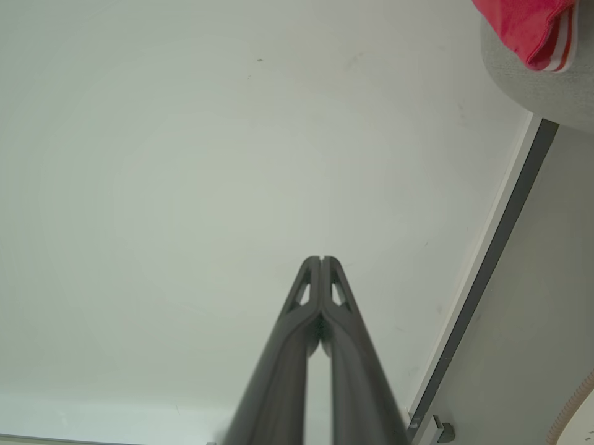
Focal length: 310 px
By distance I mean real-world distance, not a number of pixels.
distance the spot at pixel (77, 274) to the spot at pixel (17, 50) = 18.5 inches
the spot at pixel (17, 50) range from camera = 21.7 inches
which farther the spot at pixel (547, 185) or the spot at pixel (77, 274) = the spot at pixel (77, 274)
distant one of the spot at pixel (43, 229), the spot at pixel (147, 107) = the spot at pixel (43, 229)
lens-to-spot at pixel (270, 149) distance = 24.1 inches
